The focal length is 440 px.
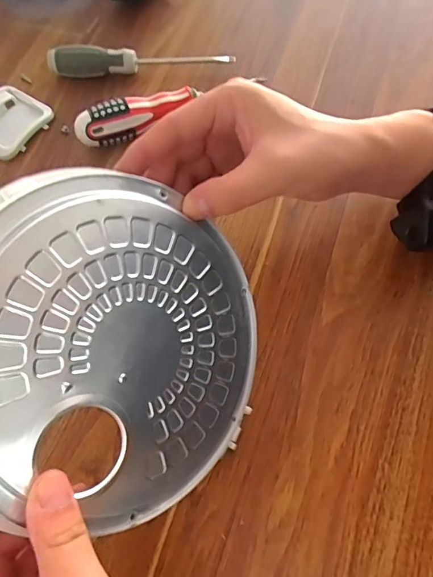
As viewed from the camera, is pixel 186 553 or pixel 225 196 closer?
pixel 225 196

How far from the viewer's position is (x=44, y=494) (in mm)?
194

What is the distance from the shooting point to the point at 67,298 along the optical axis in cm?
21.2

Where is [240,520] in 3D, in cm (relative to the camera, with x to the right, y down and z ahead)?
(1.6, 15.5, 29.4)

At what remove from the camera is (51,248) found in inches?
8.17

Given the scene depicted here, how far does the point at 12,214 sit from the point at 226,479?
0.219 m

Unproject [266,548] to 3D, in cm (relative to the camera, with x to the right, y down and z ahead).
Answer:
(3.3, 17.0, 28.7)

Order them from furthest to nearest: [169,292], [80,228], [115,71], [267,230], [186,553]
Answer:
[115,71] → [267,230] → [186,553] → [169,292] → [80,228]

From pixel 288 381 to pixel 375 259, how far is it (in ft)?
0.413

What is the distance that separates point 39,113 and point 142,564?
405 mm

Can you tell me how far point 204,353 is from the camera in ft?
0.866

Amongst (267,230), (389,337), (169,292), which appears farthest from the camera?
(267,230)

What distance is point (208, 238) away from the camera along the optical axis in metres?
0.271

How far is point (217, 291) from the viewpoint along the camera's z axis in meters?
0.274

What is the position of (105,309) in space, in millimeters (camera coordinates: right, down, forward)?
(-57, 11, 224)

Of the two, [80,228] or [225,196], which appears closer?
[80,228]

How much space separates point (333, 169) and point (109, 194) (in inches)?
5.21

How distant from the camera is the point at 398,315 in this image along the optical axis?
34.3cm

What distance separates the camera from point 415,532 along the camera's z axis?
0.286 metres

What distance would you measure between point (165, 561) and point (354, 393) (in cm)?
17.2

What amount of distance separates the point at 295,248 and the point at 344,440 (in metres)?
0.157

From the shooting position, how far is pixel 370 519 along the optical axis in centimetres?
29.0

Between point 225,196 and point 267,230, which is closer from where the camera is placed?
point 225,196
